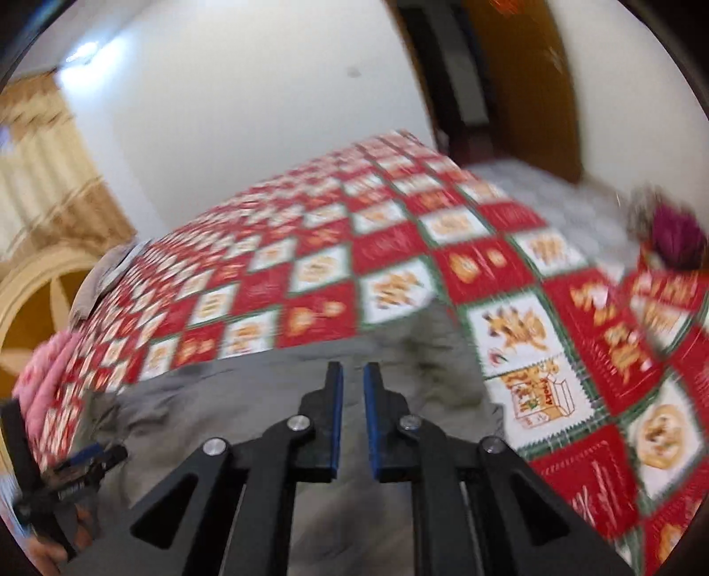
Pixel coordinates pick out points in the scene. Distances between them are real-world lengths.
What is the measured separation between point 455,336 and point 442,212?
229 mm

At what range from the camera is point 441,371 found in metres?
0.189

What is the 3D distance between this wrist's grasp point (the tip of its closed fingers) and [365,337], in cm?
11.2

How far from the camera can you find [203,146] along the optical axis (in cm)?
166.8

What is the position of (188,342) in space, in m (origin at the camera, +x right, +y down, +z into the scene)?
(-0.236, 0.060, 0.353)

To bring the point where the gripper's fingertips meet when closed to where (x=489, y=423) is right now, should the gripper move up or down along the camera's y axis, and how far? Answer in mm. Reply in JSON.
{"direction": "down", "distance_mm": 42}

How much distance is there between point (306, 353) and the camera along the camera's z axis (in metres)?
0.246

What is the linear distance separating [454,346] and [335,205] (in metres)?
0.419

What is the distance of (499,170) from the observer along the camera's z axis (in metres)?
1.846

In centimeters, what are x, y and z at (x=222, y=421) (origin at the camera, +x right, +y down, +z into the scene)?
(-10.9, 10.3, 20.3)

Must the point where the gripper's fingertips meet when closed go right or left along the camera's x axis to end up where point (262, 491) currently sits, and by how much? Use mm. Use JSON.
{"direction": "left", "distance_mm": 19}

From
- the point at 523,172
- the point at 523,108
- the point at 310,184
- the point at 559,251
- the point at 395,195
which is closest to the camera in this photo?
the point at 559,251

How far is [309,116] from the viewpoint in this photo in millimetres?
1630

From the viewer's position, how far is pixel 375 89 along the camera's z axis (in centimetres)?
151.5

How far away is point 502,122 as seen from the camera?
1751 mm

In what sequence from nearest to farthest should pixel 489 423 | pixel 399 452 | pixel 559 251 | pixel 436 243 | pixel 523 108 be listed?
pixel 399 452 < pixel 489 423 < pixel 559 251 < pixel 436 243 < pixel 523 108

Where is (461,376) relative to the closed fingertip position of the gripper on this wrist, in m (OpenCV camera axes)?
(0.081, 0.017, 0.050)

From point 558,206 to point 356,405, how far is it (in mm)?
1785

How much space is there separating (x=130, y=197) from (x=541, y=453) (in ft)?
8.554

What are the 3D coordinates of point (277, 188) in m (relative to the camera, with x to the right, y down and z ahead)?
(-0.251, -0.409, 0.899)

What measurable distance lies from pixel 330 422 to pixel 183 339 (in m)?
0.382

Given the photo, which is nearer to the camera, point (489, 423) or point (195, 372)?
point (489, 423)

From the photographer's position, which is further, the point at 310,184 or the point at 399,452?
the point at 310,184

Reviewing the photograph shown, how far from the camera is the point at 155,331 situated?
0.431 metres

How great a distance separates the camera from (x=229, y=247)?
597mm

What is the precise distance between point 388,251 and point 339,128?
1829 mm

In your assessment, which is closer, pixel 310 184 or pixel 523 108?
pixel 310 184
